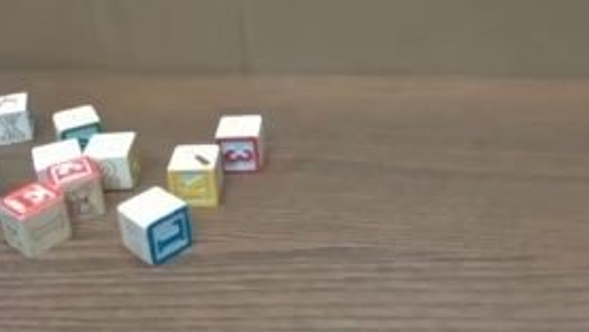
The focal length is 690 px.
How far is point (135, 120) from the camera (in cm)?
57.4
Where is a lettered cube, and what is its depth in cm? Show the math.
Location: (196, 164)
Opposite edges: (195, 145), (195, 205)
Apparent span = 205 - 145 = 60 px
Physical span ≈ 3.9 cm
Depth = focal length * physical span / apparent span = 690 * 3.9 / 60 = 44.9 cm
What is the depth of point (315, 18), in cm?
62.0
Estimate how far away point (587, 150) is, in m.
0.49
